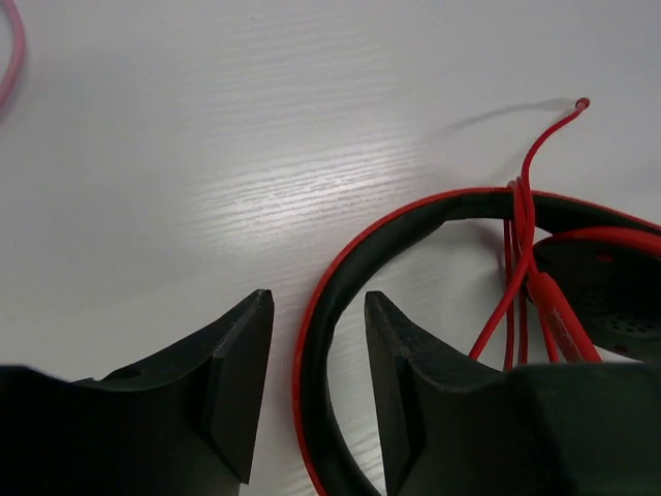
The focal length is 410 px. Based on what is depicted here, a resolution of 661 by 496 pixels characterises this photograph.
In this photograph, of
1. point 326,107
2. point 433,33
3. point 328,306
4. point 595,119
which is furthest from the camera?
point 595,119

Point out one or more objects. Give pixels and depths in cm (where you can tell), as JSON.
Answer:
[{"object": "black-lined headband", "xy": [340, 283], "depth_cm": 17.2}, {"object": "thin red cable", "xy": [525, 241]}]

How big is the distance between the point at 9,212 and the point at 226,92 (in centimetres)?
10.5

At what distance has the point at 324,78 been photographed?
20.6 cm

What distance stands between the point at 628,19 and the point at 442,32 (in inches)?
5.62

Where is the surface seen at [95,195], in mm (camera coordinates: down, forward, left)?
(-25, 171, 102)

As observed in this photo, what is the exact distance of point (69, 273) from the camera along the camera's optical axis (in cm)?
16.5

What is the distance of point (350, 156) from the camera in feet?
0.666

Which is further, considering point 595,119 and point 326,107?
point 595,119

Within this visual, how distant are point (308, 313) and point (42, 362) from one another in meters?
0.106

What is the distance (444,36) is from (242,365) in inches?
8.54

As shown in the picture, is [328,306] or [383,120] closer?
[328,306]

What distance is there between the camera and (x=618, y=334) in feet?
0.579

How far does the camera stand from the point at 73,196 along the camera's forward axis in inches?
6.65

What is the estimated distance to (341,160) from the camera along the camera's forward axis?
201 mm

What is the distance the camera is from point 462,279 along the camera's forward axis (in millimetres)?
209

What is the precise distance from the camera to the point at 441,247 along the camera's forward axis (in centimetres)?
20.8

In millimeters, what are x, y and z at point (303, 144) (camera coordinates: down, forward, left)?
(-54, 198, 15)
